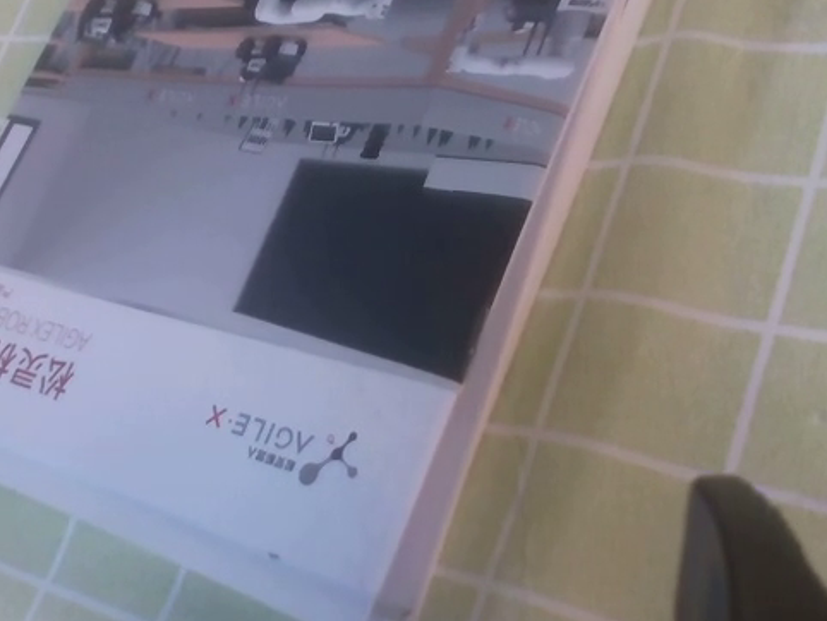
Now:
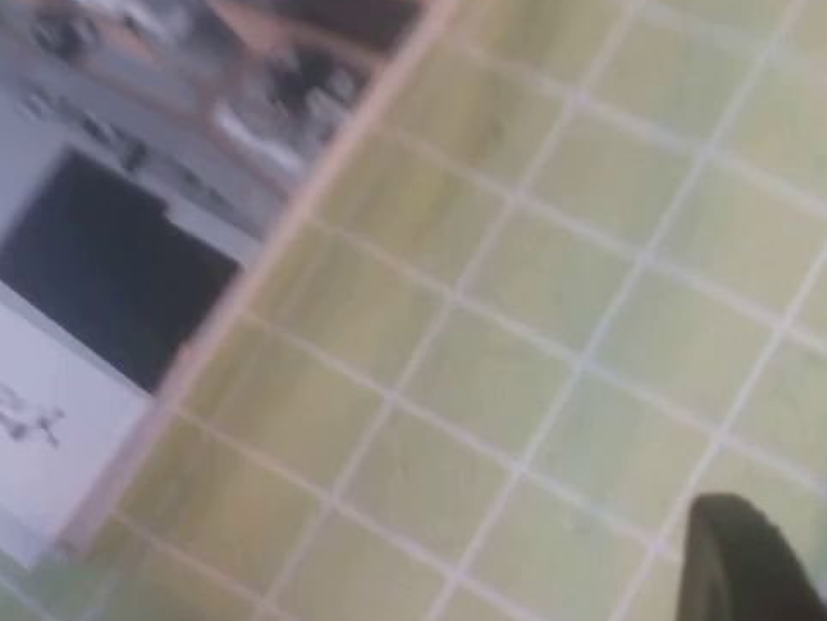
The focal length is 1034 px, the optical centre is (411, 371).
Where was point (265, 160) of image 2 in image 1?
[525, 88]
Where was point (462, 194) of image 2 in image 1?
[778, 70]
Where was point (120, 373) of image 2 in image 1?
[414, 370]
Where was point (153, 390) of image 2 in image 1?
[459, 376]
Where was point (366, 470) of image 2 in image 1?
[764, 425]
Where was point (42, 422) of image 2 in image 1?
[333, 454]
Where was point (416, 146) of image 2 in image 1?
[699, 44]
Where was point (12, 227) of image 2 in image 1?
[257, 260]
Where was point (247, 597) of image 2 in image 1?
out of view
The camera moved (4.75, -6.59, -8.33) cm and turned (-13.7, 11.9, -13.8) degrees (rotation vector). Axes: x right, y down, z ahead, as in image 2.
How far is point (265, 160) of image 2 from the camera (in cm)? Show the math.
Match in image 1: (525, 88)
Lens distortion: small
Corrected for the turn = (525, 88) rotated by (13.7, -11.9, 13.8) degrees = (413, -183)
Parallax in y = -183 - 160 = -343 px
Pixels from centre = -183 - 371 = -554 px
Depth = (focal length · move down - pixels from centre · move ahead) / parallax = (1034 · (-6.59) - (-554) · (-8.33)) / (-343) = (-6814.06 - 4614.82) / (-343) = -11428.88 / (-343) = 33.3 cm
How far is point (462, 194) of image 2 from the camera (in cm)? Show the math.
Match in image 1: (778, 70)
Lens distortion: small
Corrected for the turn = (778, 70) rotated by (13.7, -11.9, 13.8) degrees = (665, -116)
Parallax in y = -116 - 194 = -310 px
Pixels from centre = -116 - 371 = -487 px
Depth = (focal length · move down - pixels from centre · move ahead) / parallax = (1034 · (-6.59) - (-487) · (-8.33)) / (-310) = (-6814.06 - 4056.71) / (-310) = -10870.77 / (-310) = 35.1 cm
